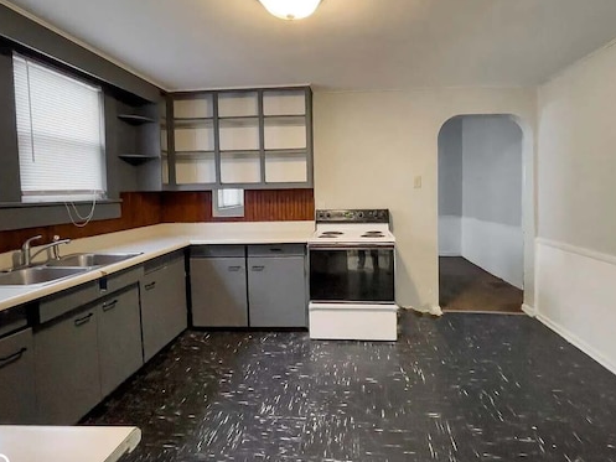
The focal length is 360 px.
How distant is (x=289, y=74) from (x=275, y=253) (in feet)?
5.13

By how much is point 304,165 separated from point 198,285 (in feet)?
4.80

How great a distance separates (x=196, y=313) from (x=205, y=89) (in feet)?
6.88

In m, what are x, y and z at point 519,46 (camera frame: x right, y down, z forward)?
(1.49, -1.30, 2.31)

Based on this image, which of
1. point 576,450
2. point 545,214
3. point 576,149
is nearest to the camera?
point 576,450

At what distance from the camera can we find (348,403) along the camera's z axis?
222cm

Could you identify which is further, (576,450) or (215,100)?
(215,100)

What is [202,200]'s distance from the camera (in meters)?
3.83

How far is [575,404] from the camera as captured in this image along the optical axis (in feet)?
6.77

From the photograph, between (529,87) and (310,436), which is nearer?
(310,436)

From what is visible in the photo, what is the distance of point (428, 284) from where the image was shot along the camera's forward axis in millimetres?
3591

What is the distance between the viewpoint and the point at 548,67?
271 cm

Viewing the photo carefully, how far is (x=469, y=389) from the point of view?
2.29 meters

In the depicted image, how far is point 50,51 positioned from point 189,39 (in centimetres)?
79

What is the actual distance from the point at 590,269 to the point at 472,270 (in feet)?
9.22

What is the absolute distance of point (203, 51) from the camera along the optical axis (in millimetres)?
2482

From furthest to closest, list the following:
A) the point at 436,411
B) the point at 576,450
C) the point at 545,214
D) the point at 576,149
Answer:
the point at 545,214, the point at 576,149, the point at 436,411, the point at 576,450

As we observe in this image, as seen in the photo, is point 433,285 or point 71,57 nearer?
point 71,57

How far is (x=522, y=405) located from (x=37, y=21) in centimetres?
358

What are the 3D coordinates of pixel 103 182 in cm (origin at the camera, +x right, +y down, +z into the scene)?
(-164, -40, 297)

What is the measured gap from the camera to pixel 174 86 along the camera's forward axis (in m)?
3.30

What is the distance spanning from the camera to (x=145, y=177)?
3.43 metres

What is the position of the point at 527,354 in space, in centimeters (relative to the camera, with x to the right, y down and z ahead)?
(167, 94, 266)
